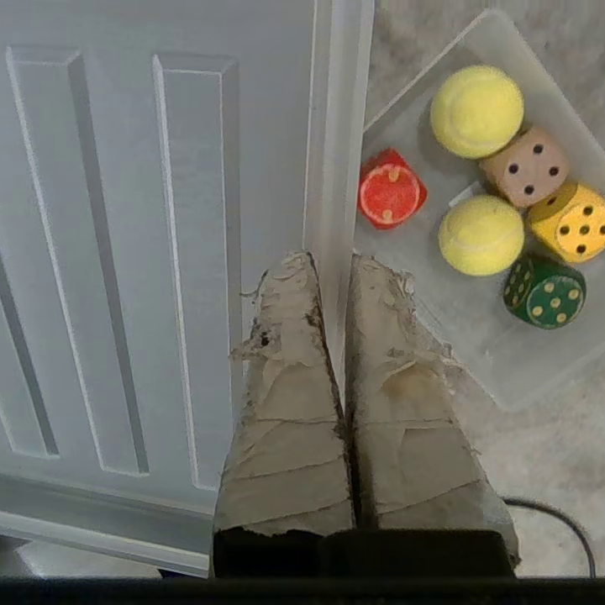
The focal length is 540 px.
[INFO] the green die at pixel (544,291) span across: 64 mm
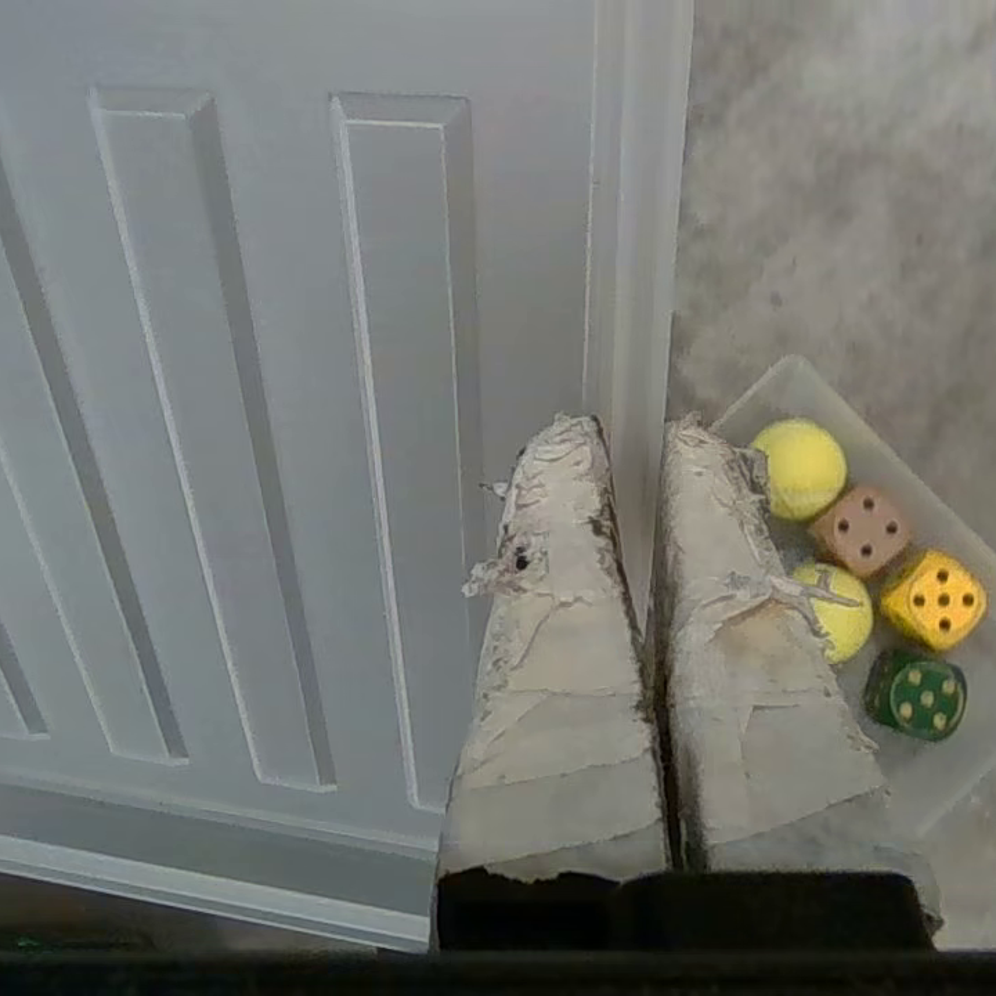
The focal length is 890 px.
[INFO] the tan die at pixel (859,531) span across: 53 mm
